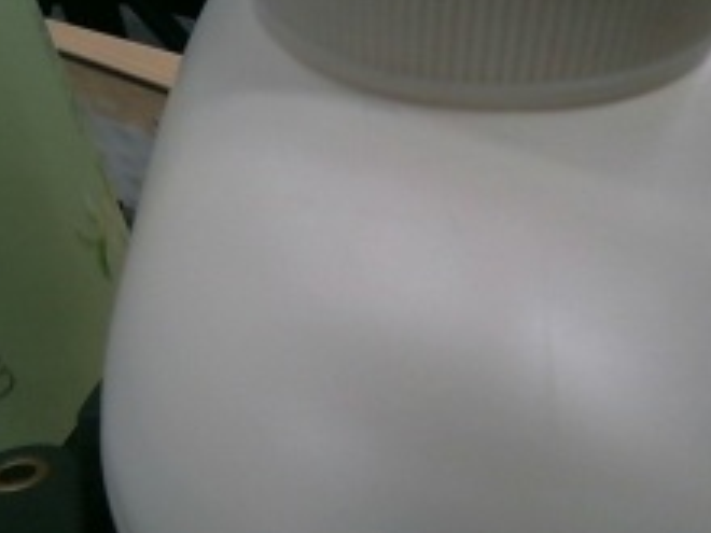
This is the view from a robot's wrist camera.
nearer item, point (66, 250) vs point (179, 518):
Point (179, 518).
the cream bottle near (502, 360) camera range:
2.3 inches.
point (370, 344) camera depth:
2.4 inches.
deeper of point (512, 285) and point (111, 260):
Point (111, 260).
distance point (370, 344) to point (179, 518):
1.0 inches.
